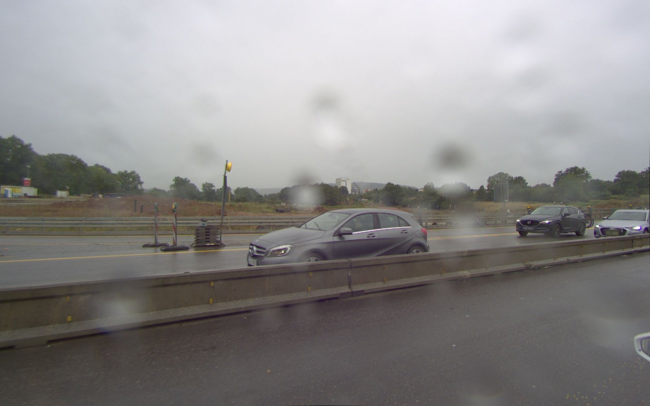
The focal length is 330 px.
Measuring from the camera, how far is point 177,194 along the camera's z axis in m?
77.4

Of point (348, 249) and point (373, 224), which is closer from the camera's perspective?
point (348, 249)

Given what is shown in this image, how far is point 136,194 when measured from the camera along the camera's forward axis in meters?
72.0

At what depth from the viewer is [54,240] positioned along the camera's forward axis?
12791 mm

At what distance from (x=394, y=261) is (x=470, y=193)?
22.2 metres

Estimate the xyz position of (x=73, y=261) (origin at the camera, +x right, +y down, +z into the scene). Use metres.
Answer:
(-6.12, 1.29, 8.05)

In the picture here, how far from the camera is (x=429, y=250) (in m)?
6.70

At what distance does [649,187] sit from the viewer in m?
11.6

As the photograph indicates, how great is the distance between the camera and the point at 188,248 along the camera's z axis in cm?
1054

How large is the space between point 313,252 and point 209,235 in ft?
22.4

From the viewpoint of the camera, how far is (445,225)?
2338 cm

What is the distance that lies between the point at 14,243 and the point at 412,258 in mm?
14142

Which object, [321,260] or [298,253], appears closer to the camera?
[321,260]

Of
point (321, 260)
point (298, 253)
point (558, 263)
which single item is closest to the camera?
point (321, 260)

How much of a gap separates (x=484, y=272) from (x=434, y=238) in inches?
50.4

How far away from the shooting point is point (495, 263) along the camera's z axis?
762 centimetres

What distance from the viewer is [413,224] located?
25.1ft

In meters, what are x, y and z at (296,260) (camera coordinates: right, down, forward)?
(-0.59, 0.99, 6.28)

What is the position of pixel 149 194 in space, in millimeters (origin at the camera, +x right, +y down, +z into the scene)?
(-38813, -2255, 72856)

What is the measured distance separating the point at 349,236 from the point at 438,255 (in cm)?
187

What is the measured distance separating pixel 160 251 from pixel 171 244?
0.91 metres

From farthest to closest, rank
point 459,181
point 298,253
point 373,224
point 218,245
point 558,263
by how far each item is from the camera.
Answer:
point 459,181
point 218,245
point 558,263
point 373,224
point 298,253

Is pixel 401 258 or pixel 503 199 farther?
pixel 503 199
